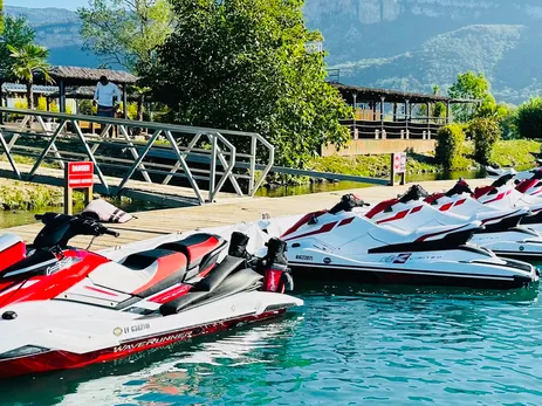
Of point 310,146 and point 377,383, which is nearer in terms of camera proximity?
point 377,383

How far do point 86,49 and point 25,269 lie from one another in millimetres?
60775

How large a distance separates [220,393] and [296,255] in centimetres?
469

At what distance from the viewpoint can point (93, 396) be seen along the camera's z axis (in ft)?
21.8

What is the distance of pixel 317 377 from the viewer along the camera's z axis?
284 inches

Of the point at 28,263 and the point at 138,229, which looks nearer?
the point at 28,263

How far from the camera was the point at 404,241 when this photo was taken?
37.2 feet

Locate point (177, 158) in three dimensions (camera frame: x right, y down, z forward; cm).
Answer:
(-171, -81, 1483)

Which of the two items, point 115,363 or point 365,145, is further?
point 365,145

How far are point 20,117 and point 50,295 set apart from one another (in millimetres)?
39471

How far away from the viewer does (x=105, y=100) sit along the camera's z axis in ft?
64.0

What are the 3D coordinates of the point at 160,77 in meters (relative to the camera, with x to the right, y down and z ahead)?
(-3.90, -4.44, 28.77)

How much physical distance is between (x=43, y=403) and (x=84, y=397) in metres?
0.33

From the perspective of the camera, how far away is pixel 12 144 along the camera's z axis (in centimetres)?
1878

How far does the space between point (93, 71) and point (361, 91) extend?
14.4 m

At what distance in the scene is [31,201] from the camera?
2280 cm

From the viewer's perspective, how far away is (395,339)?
860 centimetres

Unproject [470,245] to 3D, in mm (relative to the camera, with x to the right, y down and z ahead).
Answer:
(2834, 600, 11577)

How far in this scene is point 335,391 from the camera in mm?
6821

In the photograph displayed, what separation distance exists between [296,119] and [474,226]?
16620 mm

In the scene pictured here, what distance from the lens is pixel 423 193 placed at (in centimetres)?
1267

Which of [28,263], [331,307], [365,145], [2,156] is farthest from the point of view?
[365,145]

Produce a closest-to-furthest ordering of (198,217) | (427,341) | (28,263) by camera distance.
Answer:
1. (28,263)
2. (427,341)
3. (198,217)
